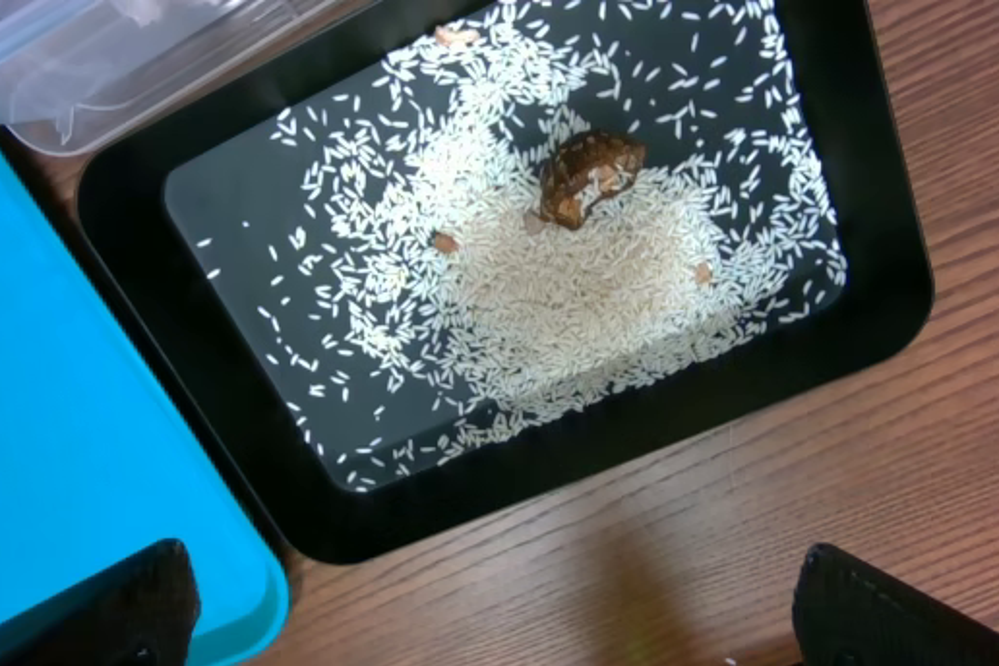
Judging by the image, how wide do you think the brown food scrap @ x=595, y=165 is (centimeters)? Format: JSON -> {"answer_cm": 2.7}
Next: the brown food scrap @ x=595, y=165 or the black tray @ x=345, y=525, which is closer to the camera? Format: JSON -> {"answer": "brown food scrap"}
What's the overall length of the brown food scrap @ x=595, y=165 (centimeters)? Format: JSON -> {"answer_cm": 4.2}
